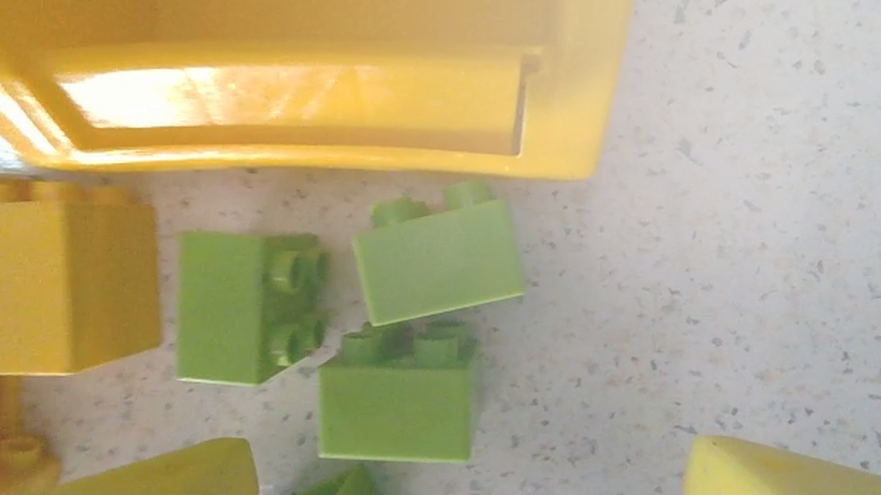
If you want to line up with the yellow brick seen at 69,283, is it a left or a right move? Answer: left
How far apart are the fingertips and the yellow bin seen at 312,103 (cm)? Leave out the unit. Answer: 7.1
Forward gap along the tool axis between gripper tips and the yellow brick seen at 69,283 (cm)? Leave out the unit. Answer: 4.0
